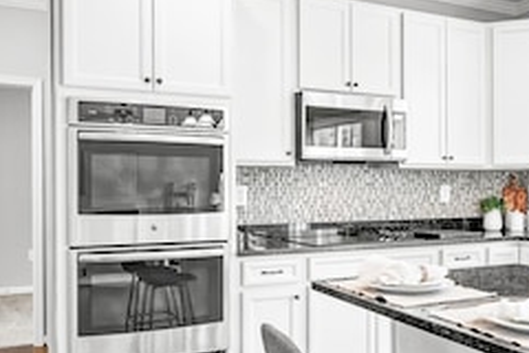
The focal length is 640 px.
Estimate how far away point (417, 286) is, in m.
1.84
